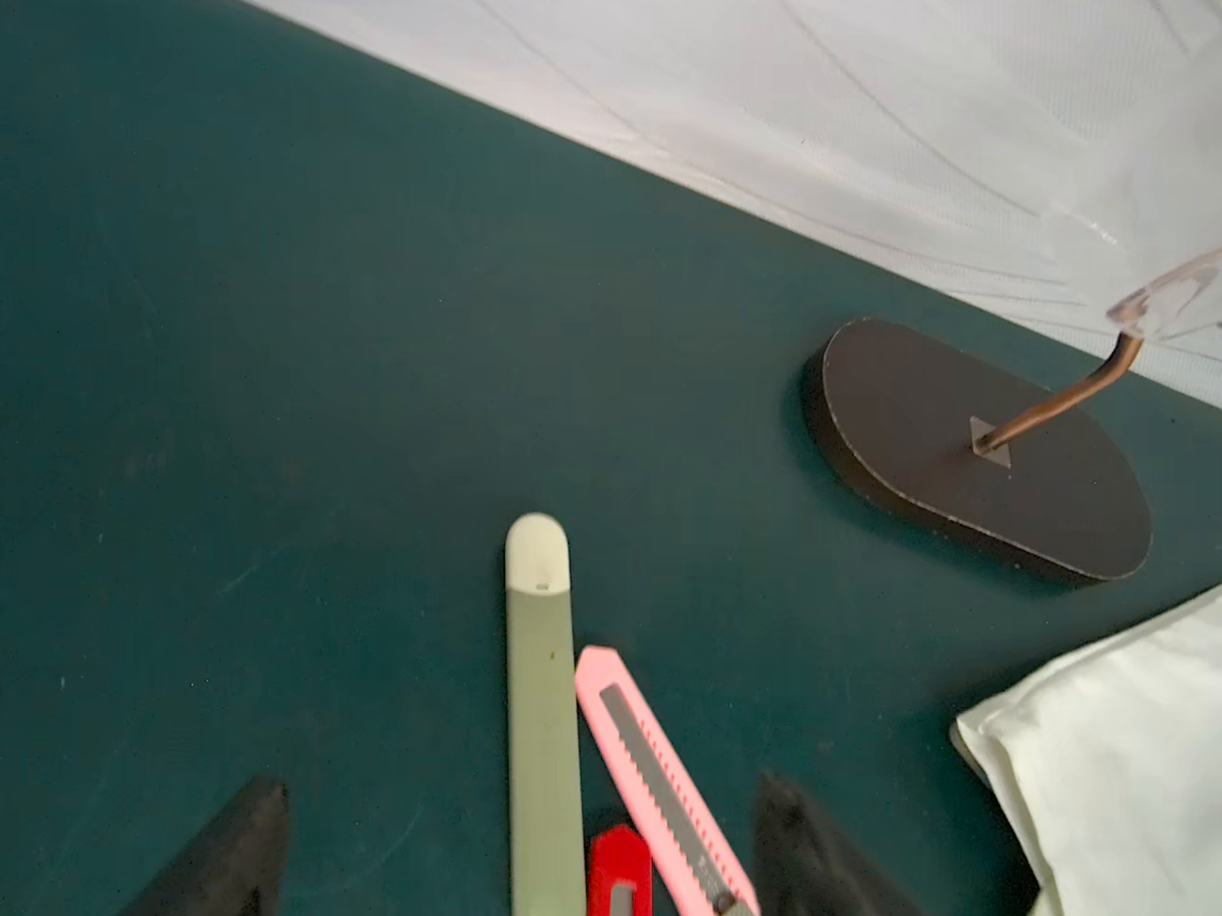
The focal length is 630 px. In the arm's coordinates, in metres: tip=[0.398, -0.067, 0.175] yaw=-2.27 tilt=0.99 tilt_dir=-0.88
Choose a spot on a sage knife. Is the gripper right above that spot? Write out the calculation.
Sage knife: at (544, 744)
Where the gripper would land: (410, 826)
Offset right in the image ≈ 0.048 m
Offset up in the image ≈ 0.026 m
Image right, in the arm's axes = (cos(yaw), sin(yaw)) = (cos(-2.27), sin(-2.27)) = (-0.644, -0.765)
Image up, in the arm's axes = (-sin(yaw), cos(yaw)) = (0.765, -0.644)
Move = offset right * image right + offset up * image up = 0.048 * (-0.644, -0.765) + 0.026 * (0.765, -0.644) = (-0.011, -0.053) m
New position = tip + move = (0.398, -0.067) + (-0.011, -0.053) = (0.387, -0.120) m
Distance to move = sqrt((-0.011)^2 + (-0.053)^2) = 0.054 m
Lined up (within 0.02 m)? 0.054 >= 0.02, so no
